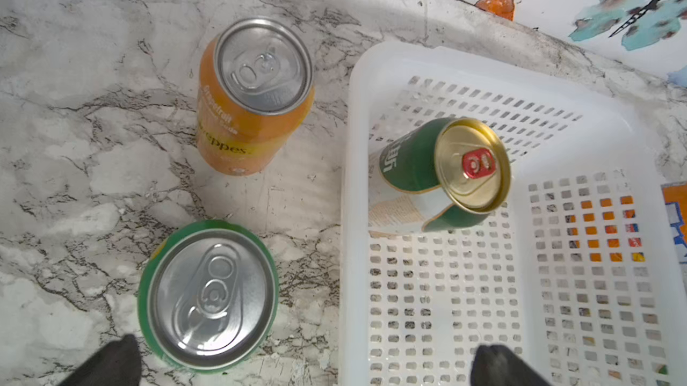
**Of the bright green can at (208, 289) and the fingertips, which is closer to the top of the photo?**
The bright green can at (208, 289) is closer to the top edge than the fingertips.

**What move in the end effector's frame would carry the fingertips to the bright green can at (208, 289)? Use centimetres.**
Using the gripper's own axes, the move from the fingertips to the bright green can at (208, 289) is 4.2cm left, 3.2cm down and 5.4cm forward.

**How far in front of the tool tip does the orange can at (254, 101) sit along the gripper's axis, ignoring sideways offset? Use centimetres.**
About 11.4cm, forward only.

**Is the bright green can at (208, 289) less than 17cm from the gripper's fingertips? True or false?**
True.

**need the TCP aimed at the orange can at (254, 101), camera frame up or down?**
Go up.

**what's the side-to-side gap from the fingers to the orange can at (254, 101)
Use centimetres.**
2.5cm left to line up with the orange can at (254, 101).

